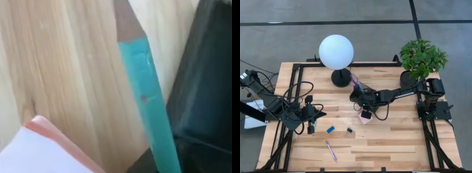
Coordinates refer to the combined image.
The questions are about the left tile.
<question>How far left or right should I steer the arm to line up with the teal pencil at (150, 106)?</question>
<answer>0.4 in left</answer>
